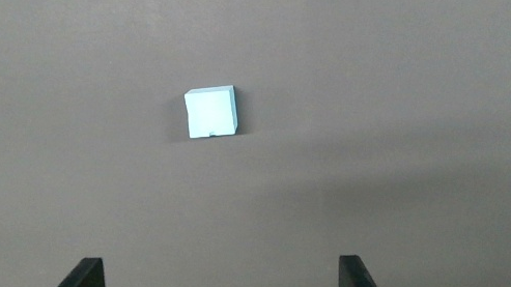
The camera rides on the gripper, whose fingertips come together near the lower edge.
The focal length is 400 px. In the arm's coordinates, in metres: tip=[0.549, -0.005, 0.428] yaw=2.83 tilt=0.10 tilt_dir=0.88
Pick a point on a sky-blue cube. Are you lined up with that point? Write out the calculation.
Sky-blue cube: pixel (211, 106)
Spot straight below the gripper: (252, 121)
Offset right in the picture ≈ -0.052 m
Offset up in the picture ≈ 0.030 m
Picture right, in the arm's axes = (cos(yaw), sin(yaw)) = (cos(2.83), sin(2.83)) = (-0.952, 0.307)
Picture up, in the arm's axes = (-sin(yaw), cos(yaw)) = (-0.307, -0.952)
Move = offset right × picture right + offset up × picture up = -0.052 × (-0.952, 0.307) + 0.030 × (-0.307, -0.952) = (0.040, -0.045) m
Target = tip + move = (0.549, -0.005) + (0.040, -0.045) = (0.589, -0.050) m
Distance to move = √(0.040² + (-0.045)²) = 0.060 m
Lined up (within 0.02 m)? 0.060 ≥ 0.02, so no
